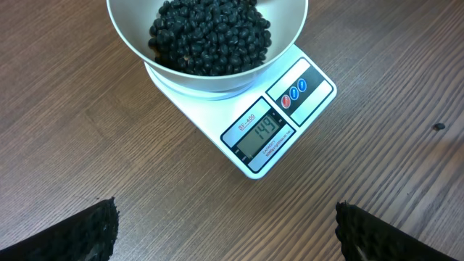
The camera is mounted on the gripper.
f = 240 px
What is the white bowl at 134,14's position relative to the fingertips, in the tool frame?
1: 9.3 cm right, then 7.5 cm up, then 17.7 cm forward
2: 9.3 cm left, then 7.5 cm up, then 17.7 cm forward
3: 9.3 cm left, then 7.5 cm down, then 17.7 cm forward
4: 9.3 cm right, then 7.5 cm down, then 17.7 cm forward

2

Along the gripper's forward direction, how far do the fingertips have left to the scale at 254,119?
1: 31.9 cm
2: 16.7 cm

2

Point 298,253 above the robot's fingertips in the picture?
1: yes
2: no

2

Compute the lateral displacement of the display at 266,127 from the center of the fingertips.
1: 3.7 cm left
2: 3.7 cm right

2

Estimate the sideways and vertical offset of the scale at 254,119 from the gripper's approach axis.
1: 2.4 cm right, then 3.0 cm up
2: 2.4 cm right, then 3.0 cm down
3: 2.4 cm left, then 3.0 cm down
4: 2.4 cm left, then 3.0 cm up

2

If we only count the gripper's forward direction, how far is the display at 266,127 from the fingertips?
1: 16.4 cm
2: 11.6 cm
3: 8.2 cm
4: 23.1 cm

1

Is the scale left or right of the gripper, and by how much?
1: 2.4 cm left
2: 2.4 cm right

2

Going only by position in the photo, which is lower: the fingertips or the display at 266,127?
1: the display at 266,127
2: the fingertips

2

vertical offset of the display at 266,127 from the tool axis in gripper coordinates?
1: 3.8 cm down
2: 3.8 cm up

1

